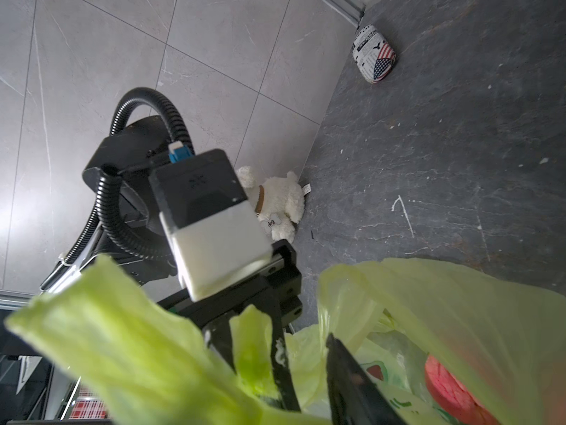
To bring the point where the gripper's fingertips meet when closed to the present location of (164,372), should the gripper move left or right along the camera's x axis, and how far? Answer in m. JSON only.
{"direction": "left", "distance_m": 0.030}

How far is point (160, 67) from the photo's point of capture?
1.901ft

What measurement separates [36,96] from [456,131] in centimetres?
83.2

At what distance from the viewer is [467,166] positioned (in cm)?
30.7

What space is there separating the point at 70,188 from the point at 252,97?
533mm

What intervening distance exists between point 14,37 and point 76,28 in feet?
0.405

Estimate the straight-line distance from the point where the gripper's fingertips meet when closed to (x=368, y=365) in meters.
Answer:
0.253

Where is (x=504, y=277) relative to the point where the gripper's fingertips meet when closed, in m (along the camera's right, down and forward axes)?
(0.225, 0.010, 0.156)

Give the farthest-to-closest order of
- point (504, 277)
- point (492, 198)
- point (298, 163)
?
1. point (298, 163)
2. point (492, 198)
3. point (504, 277)

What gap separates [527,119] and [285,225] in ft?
1.482

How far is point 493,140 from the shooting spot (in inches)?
11.43

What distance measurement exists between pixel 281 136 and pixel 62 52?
1.813 feet

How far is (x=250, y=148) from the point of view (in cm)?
71.3

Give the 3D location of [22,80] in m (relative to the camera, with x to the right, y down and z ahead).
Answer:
(-0.586, -0.278, 0.498)

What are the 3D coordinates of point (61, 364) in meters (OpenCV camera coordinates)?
(-0.061, 0.039, 0.061)

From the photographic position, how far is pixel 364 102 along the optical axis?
0.519m

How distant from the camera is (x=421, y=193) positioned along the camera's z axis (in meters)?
0.352

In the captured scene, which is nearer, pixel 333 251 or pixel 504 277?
pixel 504 277

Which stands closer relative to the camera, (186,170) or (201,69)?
(186,170)

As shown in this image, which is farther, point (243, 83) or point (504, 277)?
point (243, 83)

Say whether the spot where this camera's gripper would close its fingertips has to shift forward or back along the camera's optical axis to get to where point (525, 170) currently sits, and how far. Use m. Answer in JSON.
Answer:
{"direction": "forward", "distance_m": 0.163}

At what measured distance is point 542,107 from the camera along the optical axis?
0.850 ft

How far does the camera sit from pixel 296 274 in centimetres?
17.9

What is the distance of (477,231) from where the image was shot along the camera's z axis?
0.921 feet

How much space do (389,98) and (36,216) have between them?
0.874 meters

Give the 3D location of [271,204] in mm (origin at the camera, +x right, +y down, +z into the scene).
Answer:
(-33, -18, 600)

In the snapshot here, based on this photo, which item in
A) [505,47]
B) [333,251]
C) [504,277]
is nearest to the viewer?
[504,277]
